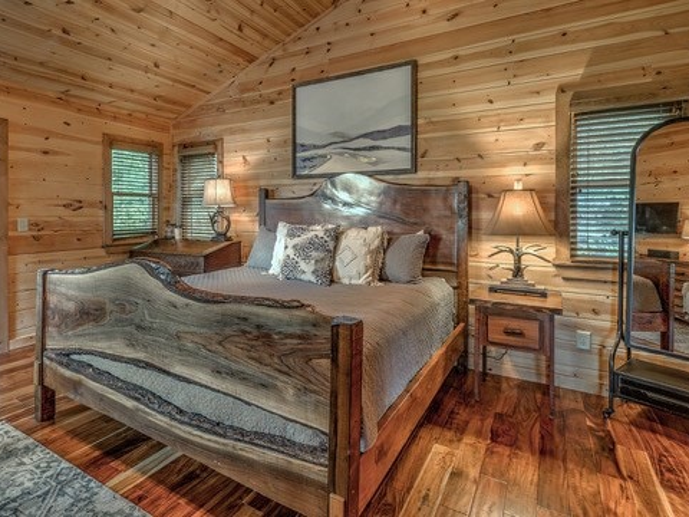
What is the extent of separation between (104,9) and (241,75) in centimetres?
150

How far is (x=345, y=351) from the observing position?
4.48ft

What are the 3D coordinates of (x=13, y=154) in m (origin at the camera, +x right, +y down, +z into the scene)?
(-2.79, -0.88, 3.37)

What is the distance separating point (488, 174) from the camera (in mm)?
3284

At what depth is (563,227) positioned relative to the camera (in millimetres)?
3068

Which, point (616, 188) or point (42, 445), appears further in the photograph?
point (616, 188)

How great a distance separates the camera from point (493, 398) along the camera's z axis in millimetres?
2919

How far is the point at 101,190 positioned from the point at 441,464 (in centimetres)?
394

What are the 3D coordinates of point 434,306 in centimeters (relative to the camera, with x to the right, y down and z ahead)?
(53, 29, 263)

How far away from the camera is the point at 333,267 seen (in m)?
2.99

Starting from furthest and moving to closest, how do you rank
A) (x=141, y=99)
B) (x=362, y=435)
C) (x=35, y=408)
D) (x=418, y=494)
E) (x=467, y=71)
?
1. (x=141, y=99)
2. (x=467, y=71)
3. (x=35, y=408)
4. (x=418, y=494)
5. (x=362, y=435)

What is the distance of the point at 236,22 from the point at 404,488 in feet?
12.0

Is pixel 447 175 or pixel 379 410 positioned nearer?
pixel 379 410

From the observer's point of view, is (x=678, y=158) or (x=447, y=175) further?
(x=447, y=175)

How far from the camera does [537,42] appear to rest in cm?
308

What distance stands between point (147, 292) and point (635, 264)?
2781mm

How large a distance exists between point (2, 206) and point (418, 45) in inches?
143

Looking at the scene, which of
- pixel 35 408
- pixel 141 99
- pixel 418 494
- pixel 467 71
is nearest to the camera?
pixel 418 494

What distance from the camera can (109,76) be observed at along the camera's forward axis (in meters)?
3.68

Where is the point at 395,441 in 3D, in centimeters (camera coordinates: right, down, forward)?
(21, 77, 182)

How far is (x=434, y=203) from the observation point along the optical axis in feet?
11.0

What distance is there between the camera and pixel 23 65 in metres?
3.16

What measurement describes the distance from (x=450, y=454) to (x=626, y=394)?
1.17 meters
